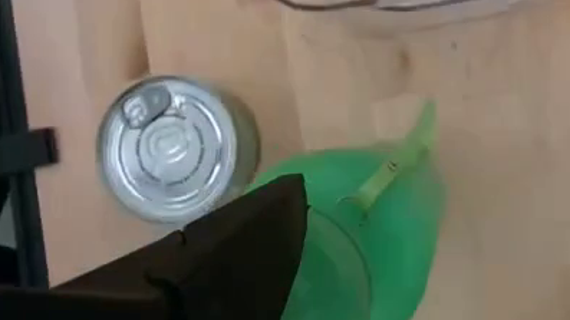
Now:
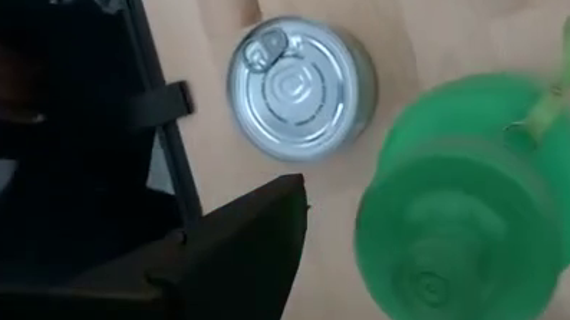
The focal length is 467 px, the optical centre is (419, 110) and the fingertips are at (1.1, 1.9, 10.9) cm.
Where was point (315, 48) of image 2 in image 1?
[198, 109]
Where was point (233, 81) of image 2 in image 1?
[106, 133]
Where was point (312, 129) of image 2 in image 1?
[184, 190]
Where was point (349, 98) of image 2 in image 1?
[227, 162]
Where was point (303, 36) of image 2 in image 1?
[187, 97]
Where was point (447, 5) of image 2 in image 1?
[333, 81]
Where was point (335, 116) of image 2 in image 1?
[209, 179]
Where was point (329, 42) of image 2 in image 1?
[213, 105]
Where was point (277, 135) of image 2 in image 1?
[146, 194]
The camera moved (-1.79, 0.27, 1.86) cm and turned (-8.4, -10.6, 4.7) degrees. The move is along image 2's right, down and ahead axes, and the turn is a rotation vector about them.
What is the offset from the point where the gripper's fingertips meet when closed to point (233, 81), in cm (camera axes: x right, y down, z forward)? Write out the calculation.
Match in image 1: (106, 133)
Lens distortion: small, but the parallax is too slight for a reliable depth
Depth ≈ 27.0 cm
Right of the camera = (x - centre x) × depth / focal length = (233 - 419) × 27.0 / 467 = -10.8 cm
Down from the camera = (y - centre y) × depth / focal length = (81 - 110) × 27.0 / 467 = -1.7 cm
From the fingertips = (right, down, depth) - fingertips = (-10.8, -1.7, 27.0) - (1.1, 1.9, 10.9) = (-11.9, -3.6, 16.1) cm
Between the fingers? no
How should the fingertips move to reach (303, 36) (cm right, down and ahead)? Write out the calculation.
Match in image 1: (187, 97)
Lens distortion: small, but the parallax is too slight for a reliable depth
Depth ≈ 25.6 cm
Right of the camera = (x - centre x) × depth / focal length = (303 - 419) × 25.6 / 467 = -6.4 cm
Down from the camera = (y - centre y) × depth / focal length = (36 - 110) × 25.6 / 467 = -4.1 cm
From the fingertips = (right, down, depth) - fingertips = (-6.4, -4.1, 25.6) - (1.1, 1.9, 10.9) = (-7.5, -6.0, 14.7) cm
Between the fingers? no
